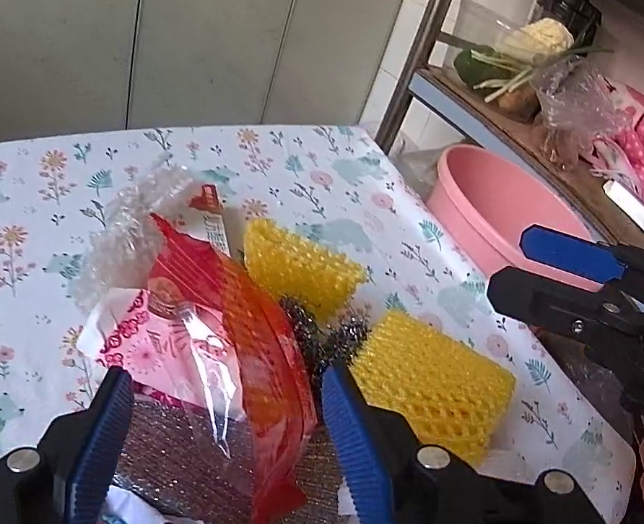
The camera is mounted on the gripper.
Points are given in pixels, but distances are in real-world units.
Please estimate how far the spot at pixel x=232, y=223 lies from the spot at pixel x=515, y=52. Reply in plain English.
The spot at pixel x=515, y=52 lies at a distance from the spot at pixel x=232, y=223 of about 58.9 centimetres.
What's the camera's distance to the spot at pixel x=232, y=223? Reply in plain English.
Measured from the camera, the spot at pixel x=232, y=223 is 32.0 centimetres away.
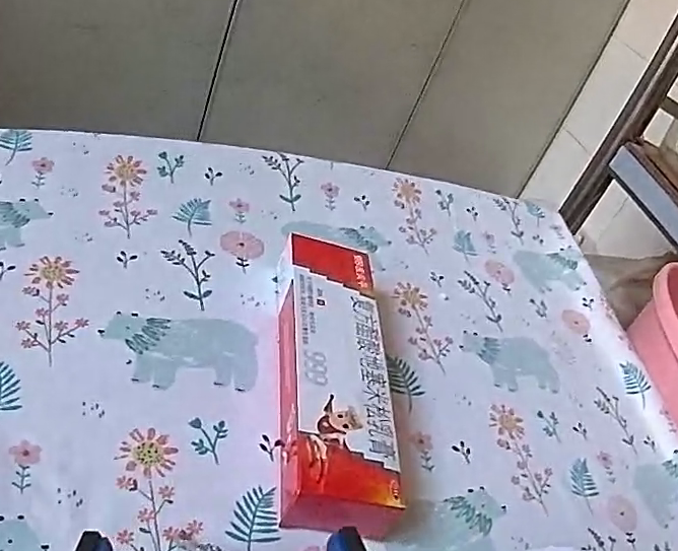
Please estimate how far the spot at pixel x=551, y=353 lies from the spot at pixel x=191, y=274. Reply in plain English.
The spot at pixel x=191, y=274 lies at a distance from the spot at pixel x=551, y=353 of about 21.1 centimetres.
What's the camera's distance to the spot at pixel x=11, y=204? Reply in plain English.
Measured from the camera, the spot at pixel x=11, y=204 is 27.0 centimetres away.
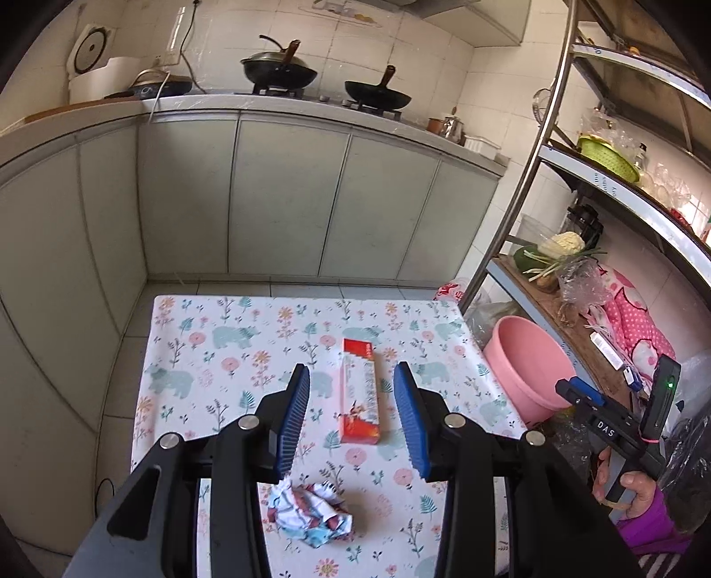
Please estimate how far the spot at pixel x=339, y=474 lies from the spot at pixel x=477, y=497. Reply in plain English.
The spot at pixel x=477, y=497 lies at a distance from the spot at pixel x=339, y=474 of about 23.6 centimetres.
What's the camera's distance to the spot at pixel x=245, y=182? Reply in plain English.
Measured from the camera, the spot at pixel x=245, y=182 is 85.1 centimetres away.
